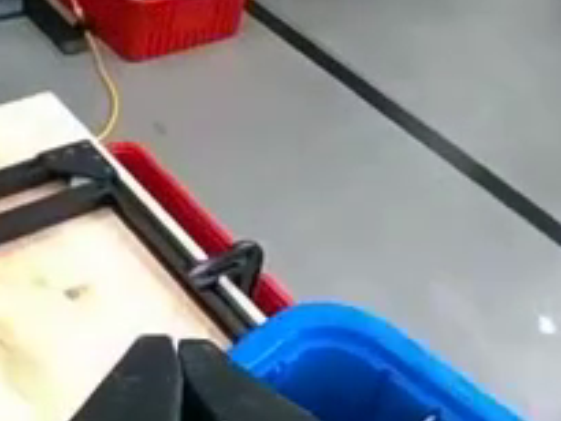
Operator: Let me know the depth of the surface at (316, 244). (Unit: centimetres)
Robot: 210.1 cm from the camera.
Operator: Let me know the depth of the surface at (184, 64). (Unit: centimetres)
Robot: 254.2 cm from the camera.
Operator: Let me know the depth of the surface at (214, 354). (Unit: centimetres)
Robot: 10.1 cm from the camera.
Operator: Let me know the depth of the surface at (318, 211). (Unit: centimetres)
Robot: 218.7 cm from the camera.
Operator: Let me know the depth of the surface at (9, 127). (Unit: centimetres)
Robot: 88.2 cm from the camera.
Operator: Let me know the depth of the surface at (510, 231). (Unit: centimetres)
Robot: 229.7 cm from the camera.
